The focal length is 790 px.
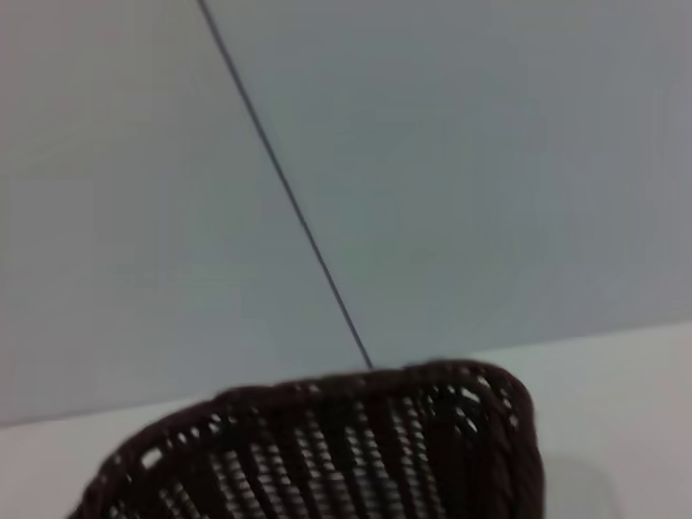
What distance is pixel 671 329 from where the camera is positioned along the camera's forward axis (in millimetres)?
512

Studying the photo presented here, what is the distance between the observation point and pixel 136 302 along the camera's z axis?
578 millimetres

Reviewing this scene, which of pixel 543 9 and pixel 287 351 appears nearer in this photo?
pixel 543 9

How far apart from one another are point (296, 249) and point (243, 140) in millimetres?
82

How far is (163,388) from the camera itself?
63.1 cm

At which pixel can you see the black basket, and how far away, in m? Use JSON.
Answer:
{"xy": [319, 467], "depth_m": 0.446}

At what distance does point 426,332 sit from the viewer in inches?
21.48

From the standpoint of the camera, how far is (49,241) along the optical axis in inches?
22.19

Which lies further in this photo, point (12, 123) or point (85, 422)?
point (85, 422)

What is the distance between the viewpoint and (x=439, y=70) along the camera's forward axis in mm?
443

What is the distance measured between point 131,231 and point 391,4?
0.236 meters

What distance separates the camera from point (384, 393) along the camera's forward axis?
42.2cm

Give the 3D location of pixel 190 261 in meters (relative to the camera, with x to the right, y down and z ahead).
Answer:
(-0.106, 0.001, 0.544)

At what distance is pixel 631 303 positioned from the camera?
50.9cm

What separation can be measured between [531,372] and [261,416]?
192mm

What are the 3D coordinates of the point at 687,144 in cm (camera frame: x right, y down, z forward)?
(19.2, -6.4, 44.6)

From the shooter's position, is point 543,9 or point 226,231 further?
point 226,231
